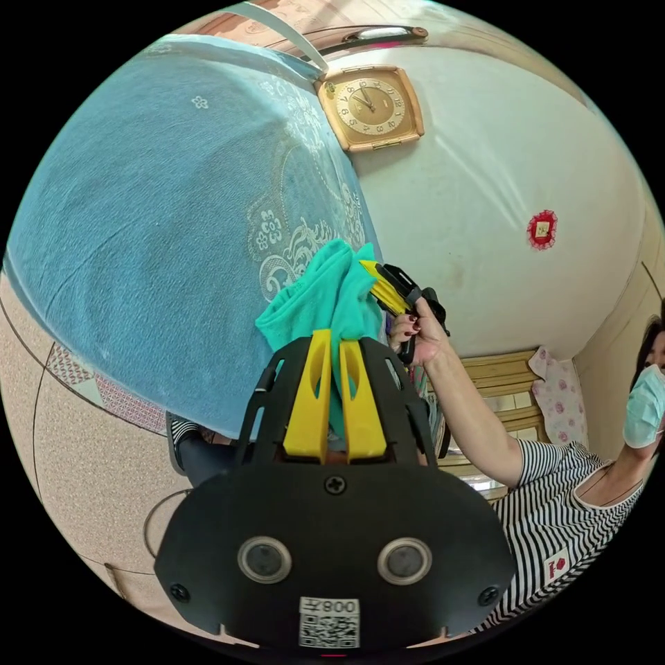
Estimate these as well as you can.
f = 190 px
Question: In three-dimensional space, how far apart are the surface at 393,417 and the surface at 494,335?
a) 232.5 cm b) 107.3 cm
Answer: a)

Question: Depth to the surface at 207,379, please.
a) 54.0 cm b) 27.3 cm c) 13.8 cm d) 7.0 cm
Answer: c)

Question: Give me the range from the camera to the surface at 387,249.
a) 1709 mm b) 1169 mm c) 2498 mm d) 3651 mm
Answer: b)

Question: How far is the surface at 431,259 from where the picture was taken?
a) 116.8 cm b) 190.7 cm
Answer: a)

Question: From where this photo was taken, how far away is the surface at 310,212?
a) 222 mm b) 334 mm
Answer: b)

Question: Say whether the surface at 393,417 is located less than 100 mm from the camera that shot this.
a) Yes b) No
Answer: a)

